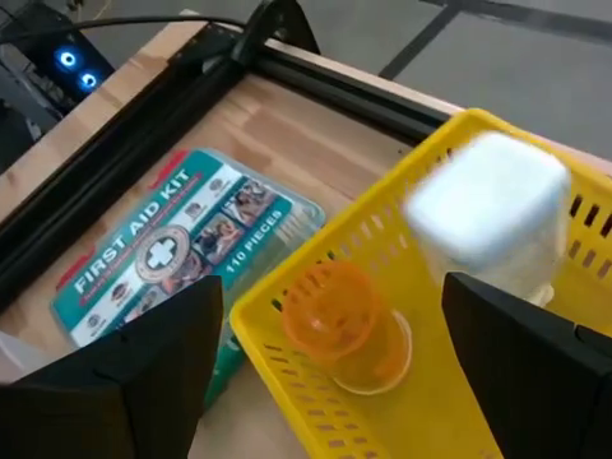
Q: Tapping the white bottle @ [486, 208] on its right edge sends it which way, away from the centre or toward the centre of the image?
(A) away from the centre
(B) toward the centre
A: B
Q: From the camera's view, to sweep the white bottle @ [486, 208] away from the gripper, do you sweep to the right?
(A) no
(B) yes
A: B
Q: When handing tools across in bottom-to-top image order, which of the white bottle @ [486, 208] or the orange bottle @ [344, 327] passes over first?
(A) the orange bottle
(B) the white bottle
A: A
